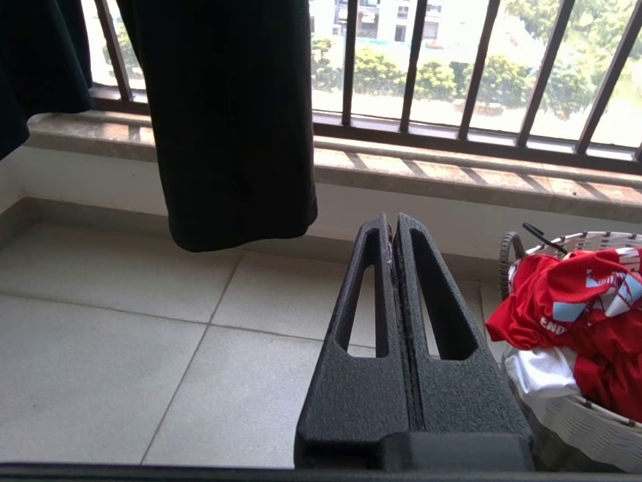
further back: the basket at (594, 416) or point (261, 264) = point (261, 264)
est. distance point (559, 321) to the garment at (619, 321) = 0.06 m
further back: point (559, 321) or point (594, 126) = point (594, 126)
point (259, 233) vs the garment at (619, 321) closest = point (259, 233)
